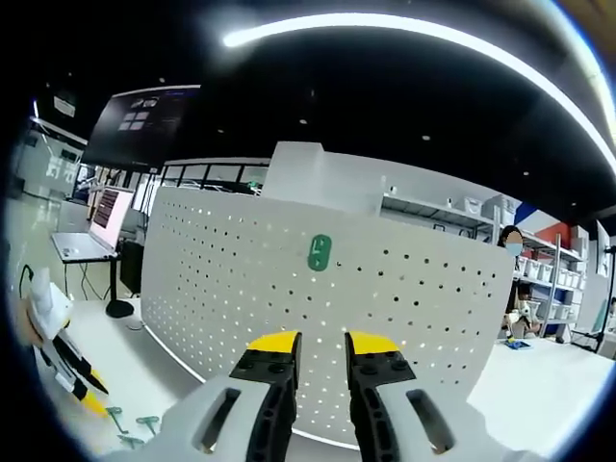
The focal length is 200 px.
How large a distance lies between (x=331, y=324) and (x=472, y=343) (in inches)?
7.67

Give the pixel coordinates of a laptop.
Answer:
(85, 247)

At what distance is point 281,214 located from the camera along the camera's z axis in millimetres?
271

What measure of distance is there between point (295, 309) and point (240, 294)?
8.9 cm

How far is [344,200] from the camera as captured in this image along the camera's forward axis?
9.062ft

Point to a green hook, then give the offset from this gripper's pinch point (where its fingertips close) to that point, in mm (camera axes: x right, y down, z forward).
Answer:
(320, 252), offset (-9, -35, 122)

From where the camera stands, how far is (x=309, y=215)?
26.0 cm

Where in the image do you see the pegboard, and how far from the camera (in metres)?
(404,308), 0.216 metres

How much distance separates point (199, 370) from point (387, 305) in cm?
36.9

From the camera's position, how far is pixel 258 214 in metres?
0.281

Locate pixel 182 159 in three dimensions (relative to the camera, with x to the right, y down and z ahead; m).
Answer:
(-3.688, -2.079, 4.354)

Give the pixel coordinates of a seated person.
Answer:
(520, 289)

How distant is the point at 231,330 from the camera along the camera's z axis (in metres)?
0.273

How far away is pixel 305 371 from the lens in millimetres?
236

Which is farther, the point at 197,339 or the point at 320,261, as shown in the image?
the point at 197,339

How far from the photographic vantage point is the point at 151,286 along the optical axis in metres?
0.350

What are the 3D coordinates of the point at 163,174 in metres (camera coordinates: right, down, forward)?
(-4.794, -1.892, 4.749)

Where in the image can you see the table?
[135, 421]

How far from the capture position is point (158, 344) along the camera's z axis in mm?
322

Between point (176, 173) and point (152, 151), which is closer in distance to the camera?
point (152, 151)

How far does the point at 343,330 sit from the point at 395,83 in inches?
87.15

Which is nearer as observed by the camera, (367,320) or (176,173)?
(367,320)
